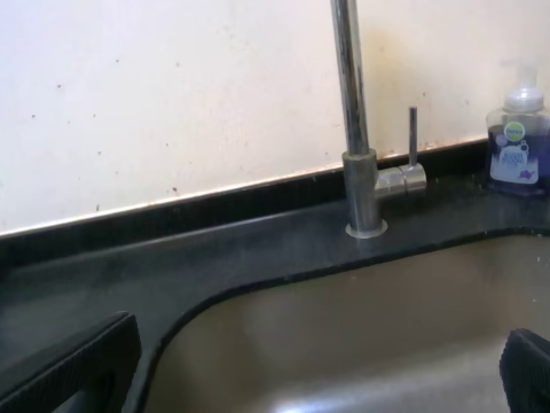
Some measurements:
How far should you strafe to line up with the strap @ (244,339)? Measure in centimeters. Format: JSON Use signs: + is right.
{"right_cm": null}
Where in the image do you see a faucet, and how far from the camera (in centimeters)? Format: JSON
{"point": [351, 116], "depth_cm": 37.2}
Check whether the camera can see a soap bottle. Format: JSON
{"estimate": true}
